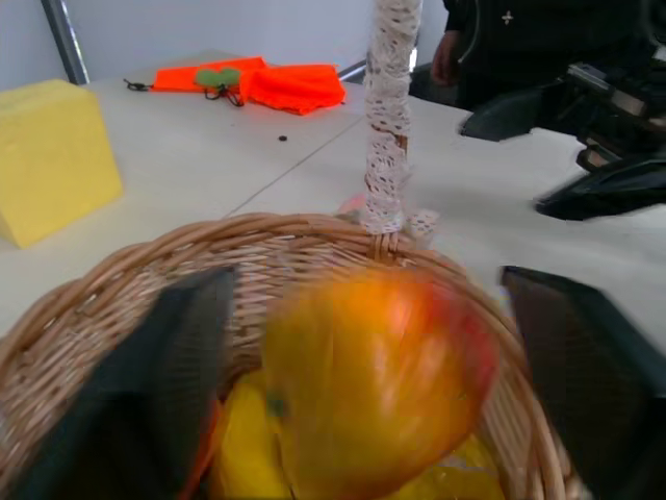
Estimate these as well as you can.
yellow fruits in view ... Yes.
